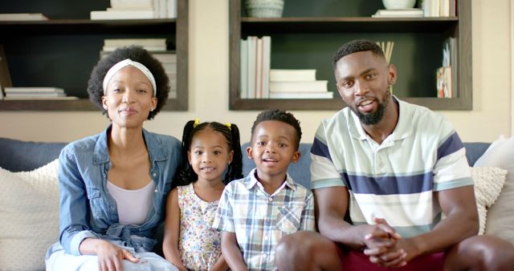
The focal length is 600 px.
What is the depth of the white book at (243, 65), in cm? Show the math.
Edge pixels: (243, 39), (243, 98)
Real size ≈ 28.6 cm
Size in pixels = 98 - 39 = 59 px
Depth = focal length * real size / size in pixels = 600 * 28.6 / 59 = 290.8 cm
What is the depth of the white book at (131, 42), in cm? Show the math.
Edge pixels: (103, 43), (166, 43)
Real size ≈ 31.1 cm
Size in pixels = 166 - 103 = 63 px
Depth = focal length * real size / size in pixels = 600 * 31.1 / 63 = 296.2 cm
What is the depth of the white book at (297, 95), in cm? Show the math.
Edge pixels: (269, 96), (333, 95)
Real size ≈ 31.0 cm
Size in pixels = sqrt((333 - 269)^2 + (96 - 95)^2) = 64 px
Depth = focal length * real size / size in pixels = 600 * 31.0 / 64 = 290.6 cm
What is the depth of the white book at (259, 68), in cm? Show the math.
Edge pixels: (259, 38), (258, 98)
Real size ≈ 29.0 cm
Size in pixels = sqrt((259 - 258)^2 + (98 - 38)^2) = 60 px
Depth = focal length * real size / size in pixels = 600 * 29.0 / 60 = 290.0 cm
